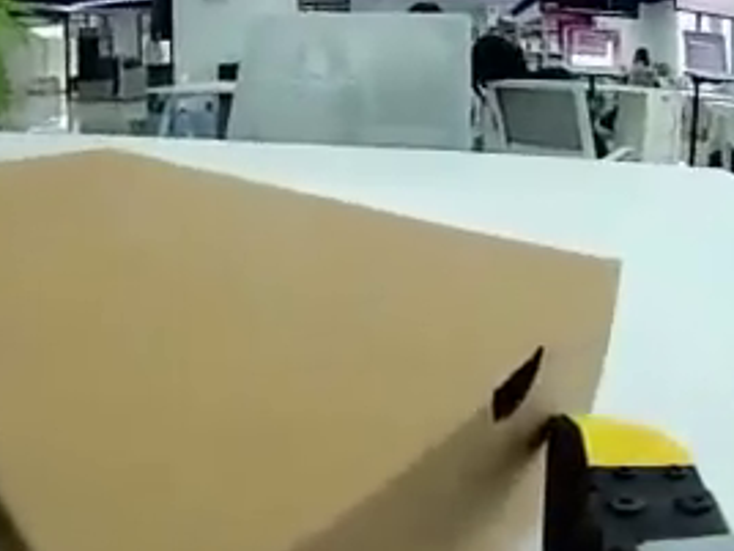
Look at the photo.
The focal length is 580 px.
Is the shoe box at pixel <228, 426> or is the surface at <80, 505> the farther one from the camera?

shoe box at pixel <228, 426>

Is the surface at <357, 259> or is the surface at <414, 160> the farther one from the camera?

surface at <414, 160>

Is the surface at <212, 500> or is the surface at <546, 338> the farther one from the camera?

surface at <546, 338>

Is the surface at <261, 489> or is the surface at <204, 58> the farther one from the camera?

surface at <204, 58>

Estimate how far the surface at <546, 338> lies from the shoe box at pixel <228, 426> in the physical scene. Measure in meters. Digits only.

0.070

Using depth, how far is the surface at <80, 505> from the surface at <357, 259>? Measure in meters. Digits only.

0.098

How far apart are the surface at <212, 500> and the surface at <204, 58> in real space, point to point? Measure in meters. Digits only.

5.104

